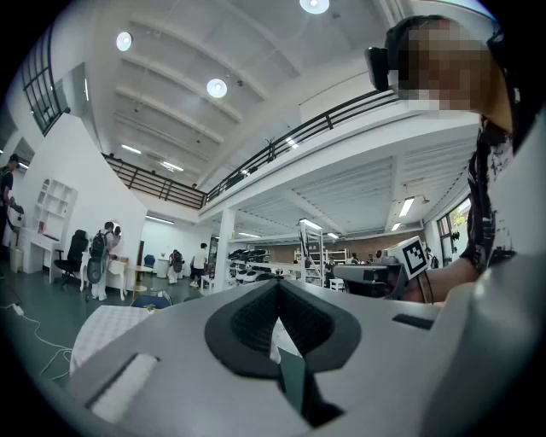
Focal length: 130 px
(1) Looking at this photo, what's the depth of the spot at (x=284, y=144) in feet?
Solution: 8.5 ft
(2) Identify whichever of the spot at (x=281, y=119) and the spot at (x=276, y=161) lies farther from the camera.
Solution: the spot at (x=281, y=119)
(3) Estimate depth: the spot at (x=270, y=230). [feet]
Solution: 18.5 ft
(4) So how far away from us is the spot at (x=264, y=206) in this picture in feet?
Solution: 12.1 ft
